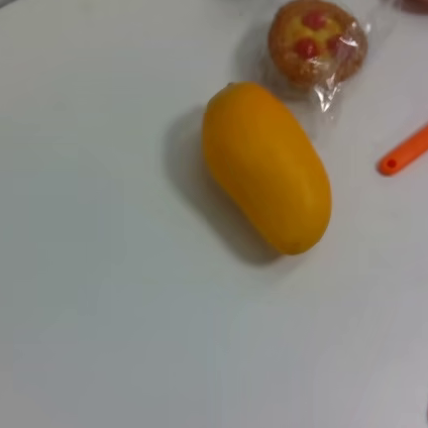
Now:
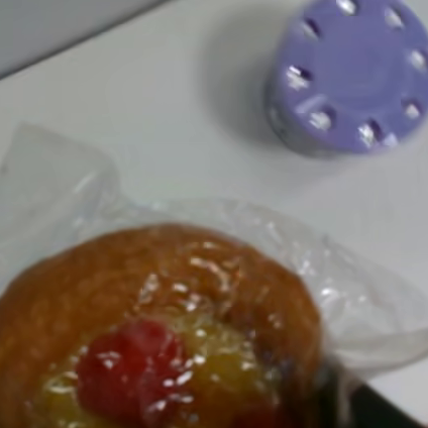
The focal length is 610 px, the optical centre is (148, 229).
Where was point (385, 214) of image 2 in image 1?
out of view
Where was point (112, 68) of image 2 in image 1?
out of view
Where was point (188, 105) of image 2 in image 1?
out of view
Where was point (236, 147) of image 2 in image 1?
out of view
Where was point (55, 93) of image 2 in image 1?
out of view
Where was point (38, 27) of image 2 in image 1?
out of view
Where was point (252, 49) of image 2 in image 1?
out of view
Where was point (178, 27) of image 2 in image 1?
out of view
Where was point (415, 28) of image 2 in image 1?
out of view
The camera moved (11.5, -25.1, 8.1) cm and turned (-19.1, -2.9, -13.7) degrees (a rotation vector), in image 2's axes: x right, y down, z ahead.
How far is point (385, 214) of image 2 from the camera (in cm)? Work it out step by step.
Match in image 1: out of view, so can't triangulate
Estimated depth ≈ 28.4 cm
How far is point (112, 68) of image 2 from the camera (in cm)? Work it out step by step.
Match in image 1: out of view, so can't triangulate
Estimated depth ≈ 27.4 cm
